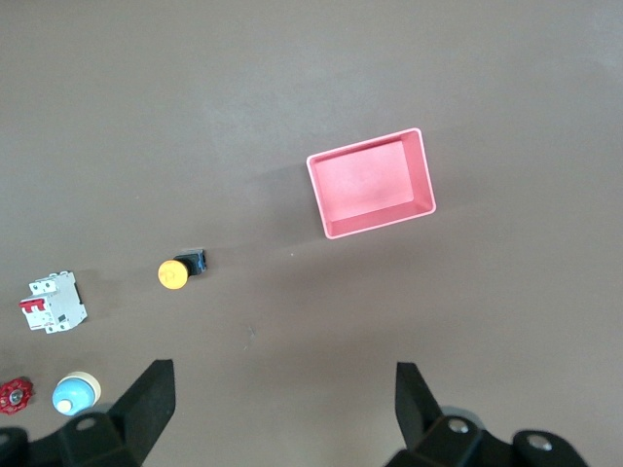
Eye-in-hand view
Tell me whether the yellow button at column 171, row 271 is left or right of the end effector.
Left.

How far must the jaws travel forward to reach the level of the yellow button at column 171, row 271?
About 12.1 inches.

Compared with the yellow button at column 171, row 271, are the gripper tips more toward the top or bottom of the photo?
Bottom.

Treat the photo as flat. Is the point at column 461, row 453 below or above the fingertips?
Below.

